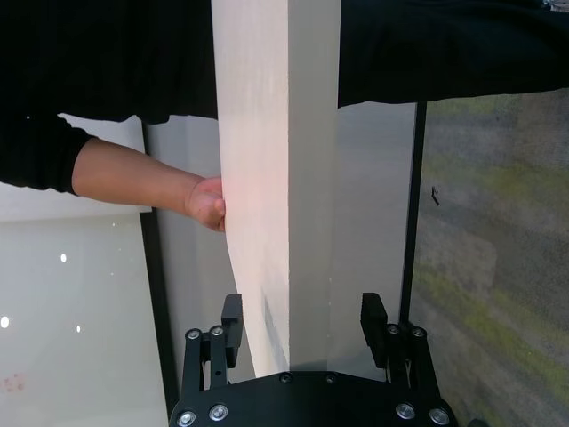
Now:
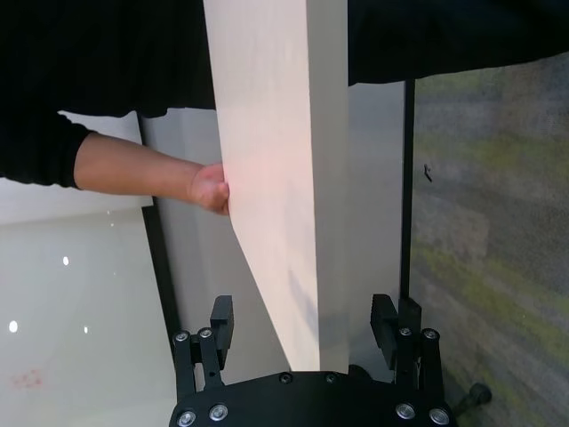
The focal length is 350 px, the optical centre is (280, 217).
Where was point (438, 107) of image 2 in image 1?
[450, 129]
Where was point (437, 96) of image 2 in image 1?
[449, 118]
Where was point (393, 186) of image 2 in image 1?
[398, 206]
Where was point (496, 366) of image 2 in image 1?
[497, 403]
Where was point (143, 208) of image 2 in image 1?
[141, 214]
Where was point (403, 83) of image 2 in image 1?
[414, 104]
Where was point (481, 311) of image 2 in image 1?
[484, 343]
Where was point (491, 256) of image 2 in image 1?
[497, 287]
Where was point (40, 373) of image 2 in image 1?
[23, 377]
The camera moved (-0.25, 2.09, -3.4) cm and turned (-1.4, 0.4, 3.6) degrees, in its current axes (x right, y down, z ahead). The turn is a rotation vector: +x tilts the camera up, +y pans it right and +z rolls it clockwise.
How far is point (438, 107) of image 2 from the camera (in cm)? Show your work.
In image 1: (450, 129)
Lens distortion: small
With the camera's turn undone = (450, 129) rotated by (1.4, -0.4, -3.6) degrees = (442, 110)
Shift in x = 442 − 438 = 4 px, too small to triangulate
Estimated depth ≈ 121.2 cm
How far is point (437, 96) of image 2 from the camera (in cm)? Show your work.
In image 1: (449, 118)
Lens distortion: small
With the camera's turn undone = (449, 118) rotated by (1.4, -0.4, -3.6) degrees = (440, 99)
Shift in x = 440 − 437 = 3 px, too small to triangulate
Estimated depth ≈ 121.0 cm
